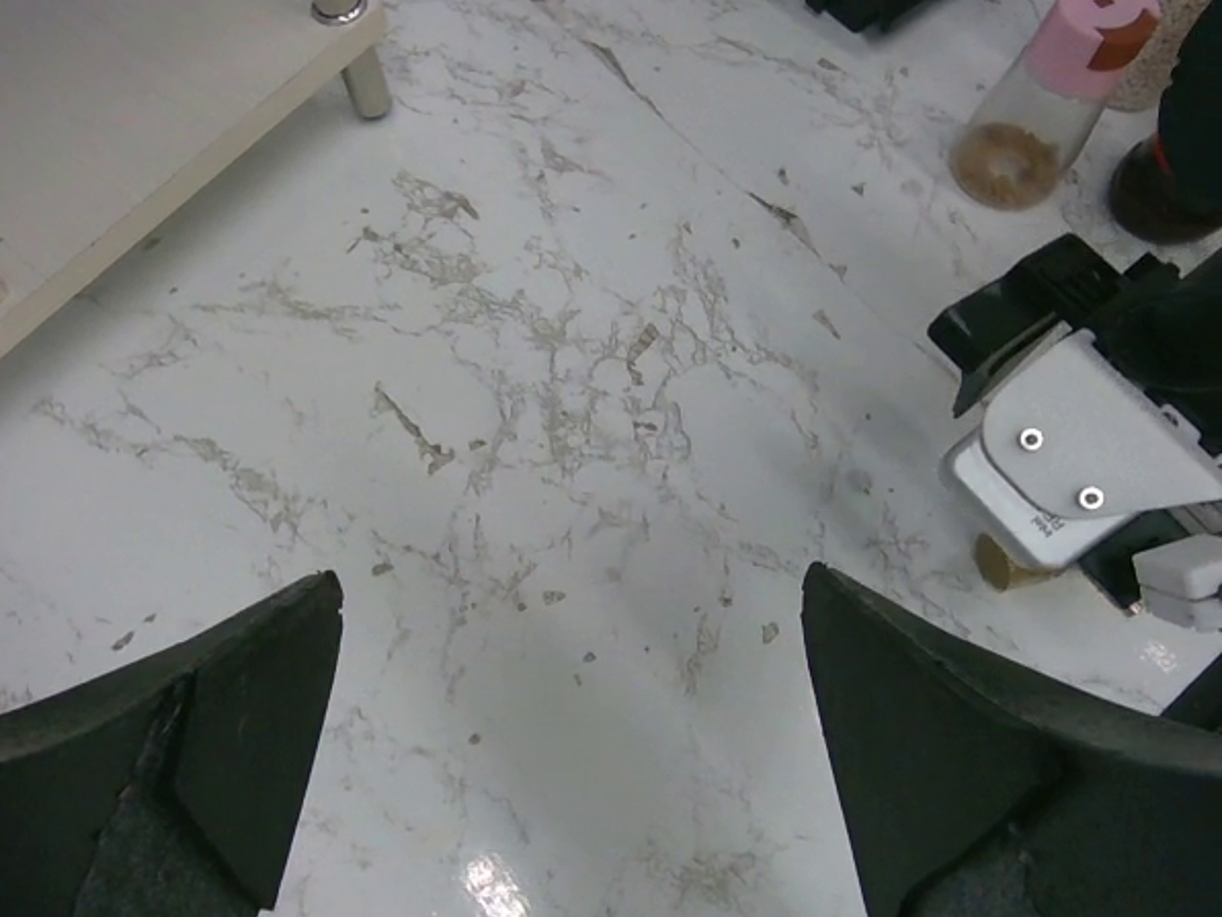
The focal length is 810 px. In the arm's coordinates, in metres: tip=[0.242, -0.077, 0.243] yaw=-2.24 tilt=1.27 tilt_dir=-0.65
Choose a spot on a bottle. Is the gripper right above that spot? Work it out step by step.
Bottle: at (1028, 132)
Going straight down, the gripper lands at: (600, 728)
Gap right in the image ≈ 0.234 m
Gap up in the image ≈ 0.300 m
Image right, in the arm's axes = (cos(yaw), sin(yaw)) = (cos(-2.24), sin(-2.24)) = (-0.620, -0.784)
Image up, in the arm's axes = (-sin(yaw), cos(yaw)) = (0.784, -0.620)
Move = gap right × image right + gap up × image up = 0.234 × (-0.620, -0.784) + 0.300 × (0.784, -0.620) = (0.090, -0.369) m
Goal = tip + move = (0.242, -0.077) + (0.090, -0.369) = (0.332, -0.446) m
Length of the move = √(0.090² + (-0.369)²) = 0.380 m
Lined up (within 0.02 m)? 0.380 ≥ 0.02, so no
